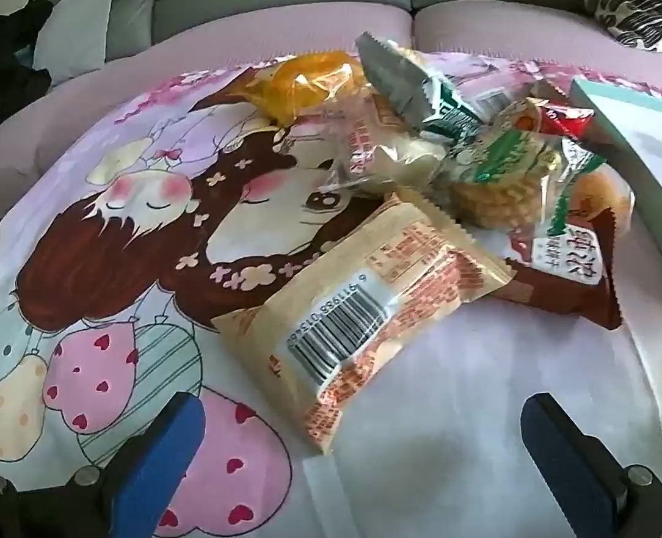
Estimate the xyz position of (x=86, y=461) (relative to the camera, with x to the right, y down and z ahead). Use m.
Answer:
(-0.107, 0.079, 0.120)

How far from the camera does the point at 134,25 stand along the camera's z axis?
2.943 feet

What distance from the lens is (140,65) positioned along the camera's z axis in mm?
629

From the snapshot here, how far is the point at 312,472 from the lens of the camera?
0.372ft

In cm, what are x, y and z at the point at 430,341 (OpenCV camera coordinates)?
(3.9, 2.8, 14.1)

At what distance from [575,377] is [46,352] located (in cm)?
25.3

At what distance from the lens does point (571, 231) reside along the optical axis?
14.0cm

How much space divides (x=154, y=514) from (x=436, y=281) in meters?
0.110

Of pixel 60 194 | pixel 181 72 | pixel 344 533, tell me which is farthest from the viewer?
pixel 181 72

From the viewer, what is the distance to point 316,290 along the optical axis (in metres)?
0.121

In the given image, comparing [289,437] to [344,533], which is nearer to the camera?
[344,533]

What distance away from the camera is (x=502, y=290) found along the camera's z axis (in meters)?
0.145

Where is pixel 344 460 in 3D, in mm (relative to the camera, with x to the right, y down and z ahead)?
(4, 64, 115)

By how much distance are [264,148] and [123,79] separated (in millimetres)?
580

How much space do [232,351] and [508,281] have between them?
0.376ft

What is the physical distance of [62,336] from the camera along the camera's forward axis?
0.164 m

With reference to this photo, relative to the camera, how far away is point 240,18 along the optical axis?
76.3 centimetres

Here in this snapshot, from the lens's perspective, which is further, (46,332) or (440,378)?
(46,332)

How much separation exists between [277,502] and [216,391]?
2.02 inches

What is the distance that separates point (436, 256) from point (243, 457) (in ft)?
0.321

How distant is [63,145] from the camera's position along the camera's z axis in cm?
57.7

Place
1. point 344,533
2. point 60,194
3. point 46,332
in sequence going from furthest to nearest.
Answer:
point 60,194 → point 46,332 → point 344,533
